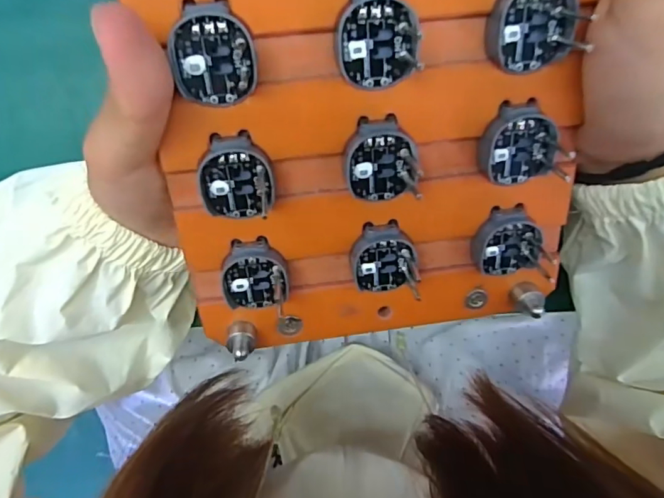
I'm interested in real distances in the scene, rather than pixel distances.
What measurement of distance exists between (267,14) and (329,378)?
0.32 metres

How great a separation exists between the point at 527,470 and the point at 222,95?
0.22 metres

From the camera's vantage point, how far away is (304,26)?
0.502 feet

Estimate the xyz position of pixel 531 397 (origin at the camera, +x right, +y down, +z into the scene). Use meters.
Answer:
(0.187, 0.139, 0.459)

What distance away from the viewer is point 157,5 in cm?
14.4

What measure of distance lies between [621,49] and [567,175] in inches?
2.05

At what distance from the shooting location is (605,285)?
23.8cm

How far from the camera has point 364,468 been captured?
0.930 ft

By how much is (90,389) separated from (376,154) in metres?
0.18

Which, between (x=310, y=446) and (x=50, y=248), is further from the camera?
(x=310, y=446)

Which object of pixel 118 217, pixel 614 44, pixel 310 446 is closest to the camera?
pixel 614 44

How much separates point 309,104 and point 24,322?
0.500 ft

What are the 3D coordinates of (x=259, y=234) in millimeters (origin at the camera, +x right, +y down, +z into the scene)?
(-27, -6, 184)

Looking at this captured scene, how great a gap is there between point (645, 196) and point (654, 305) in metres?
0.07

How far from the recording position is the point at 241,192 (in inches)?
6.78

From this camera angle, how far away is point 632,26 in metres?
0.14

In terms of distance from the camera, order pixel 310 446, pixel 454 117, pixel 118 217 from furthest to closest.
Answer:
pixel 310 446 → pixel 118 217 → pixel 454 117

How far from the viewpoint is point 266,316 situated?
0.20 m

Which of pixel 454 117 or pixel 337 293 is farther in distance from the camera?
pixel 337 293

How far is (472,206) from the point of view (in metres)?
0.19

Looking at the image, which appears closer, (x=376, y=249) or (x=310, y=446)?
(x=376, y=249)

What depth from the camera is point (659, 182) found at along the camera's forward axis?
178 millimetres

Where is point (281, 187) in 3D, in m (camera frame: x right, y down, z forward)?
(-0.018, -0.023, 0.179)
